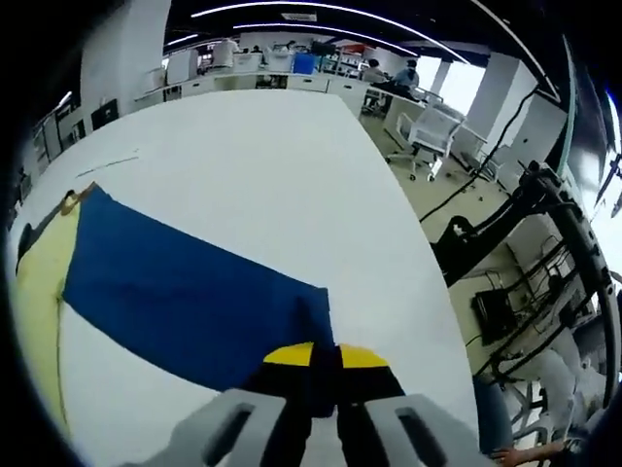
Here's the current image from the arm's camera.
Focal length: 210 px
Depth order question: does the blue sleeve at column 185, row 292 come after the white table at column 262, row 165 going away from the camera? nope
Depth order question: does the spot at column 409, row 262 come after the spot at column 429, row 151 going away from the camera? nope
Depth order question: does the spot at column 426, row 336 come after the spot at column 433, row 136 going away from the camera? nope
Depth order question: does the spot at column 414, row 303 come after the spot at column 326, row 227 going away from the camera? nope
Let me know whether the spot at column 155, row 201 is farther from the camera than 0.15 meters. yep
